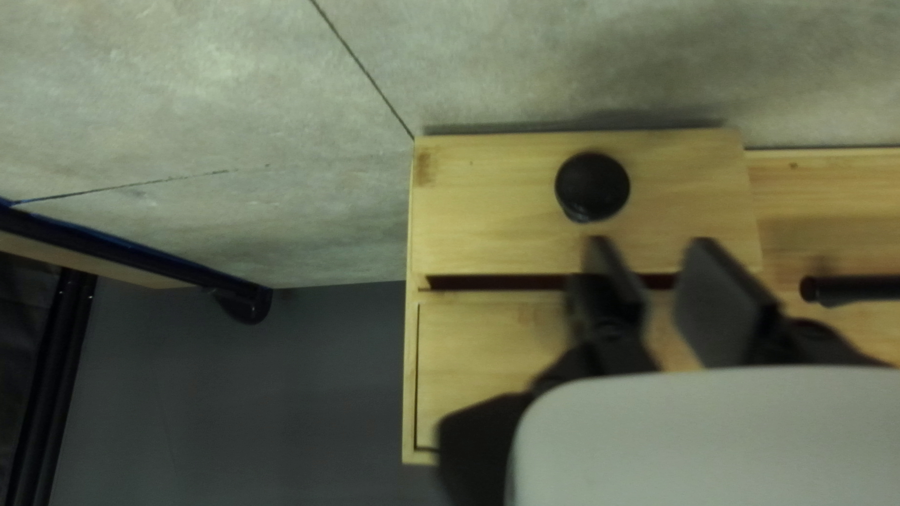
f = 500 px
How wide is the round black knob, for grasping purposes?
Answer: 0.033m
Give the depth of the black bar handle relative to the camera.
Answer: 0.226m
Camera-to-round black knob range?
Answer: 0.224m
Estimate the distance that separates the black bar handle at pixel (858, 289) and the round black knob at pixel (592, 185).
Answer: 0.130m
